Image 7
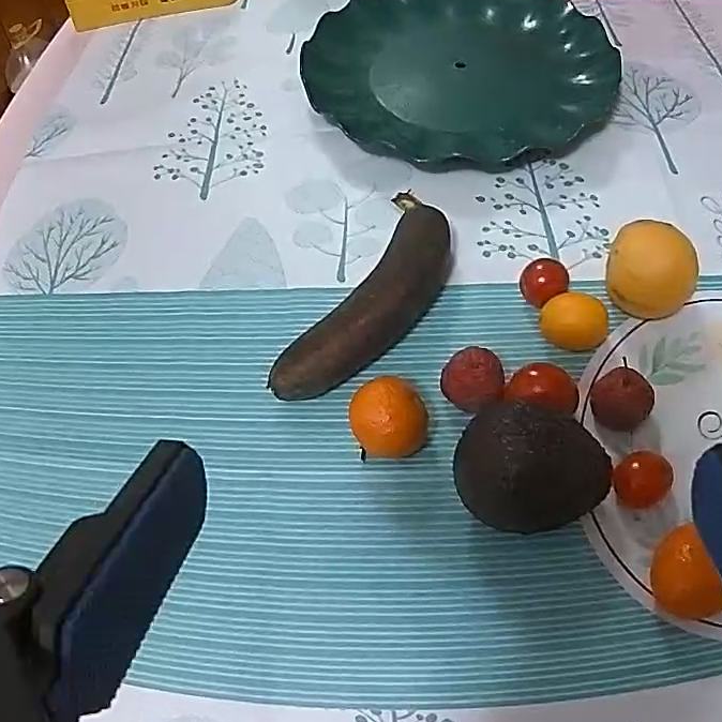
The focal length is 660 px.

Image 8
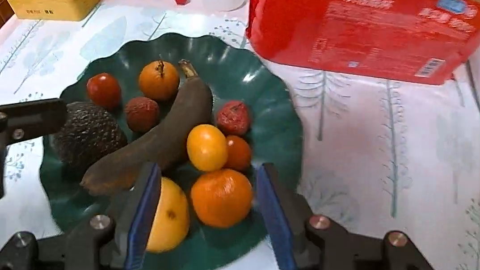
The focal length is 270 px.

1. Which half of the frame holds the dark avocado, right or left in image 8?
Left.
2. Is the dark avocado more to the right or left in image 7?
Right.
